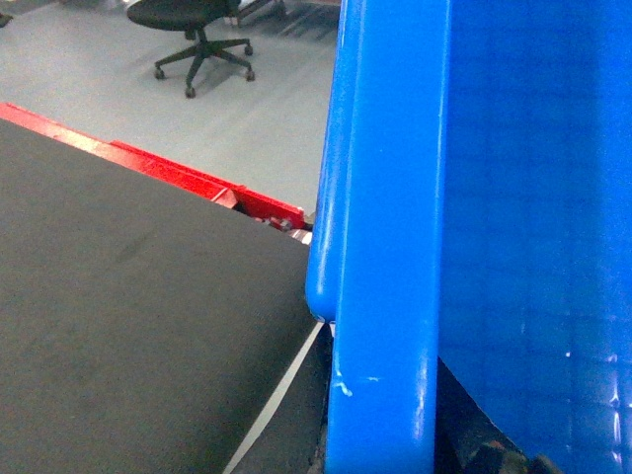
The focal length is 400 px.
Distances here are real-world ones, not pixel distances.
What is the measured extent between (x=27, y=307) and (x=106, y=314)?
8.2cm

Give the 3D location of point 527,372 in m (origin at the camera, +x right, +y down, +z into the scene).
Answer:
(0.102, 0.065, 0.201)

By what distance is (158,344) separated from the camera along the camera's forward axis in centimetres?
36.2

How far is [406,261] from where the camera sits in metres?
0.063

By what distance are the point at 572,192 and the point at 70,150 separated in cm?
62.4

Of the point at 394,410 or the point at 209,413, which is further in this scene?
the point at 209,413

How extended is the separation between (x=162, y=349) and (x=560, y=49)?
37.6 centimetres

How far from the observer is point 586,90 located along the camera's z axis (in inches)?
8.95

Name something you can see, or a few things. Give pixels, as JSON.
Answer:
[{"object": "black office chair", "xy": [193, 20]}]

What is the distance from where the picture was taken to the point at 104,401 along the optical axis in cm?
32.7

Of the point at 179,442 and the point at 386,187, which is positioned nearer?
the point at 386,187

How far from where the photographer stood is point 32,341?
1.202ft

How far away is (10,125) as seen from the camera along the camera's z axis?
2.008 ft

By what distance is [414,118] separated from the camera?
67 millimetres

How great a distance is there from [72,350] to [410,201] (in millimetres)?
400

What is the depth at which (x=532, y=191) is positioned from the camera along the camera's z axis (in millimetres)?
222

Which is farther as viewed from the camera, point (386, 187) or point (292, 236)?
point (292, 236)

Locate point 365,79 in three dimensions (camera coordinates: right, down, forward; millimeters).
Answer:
(7, -28, 68)
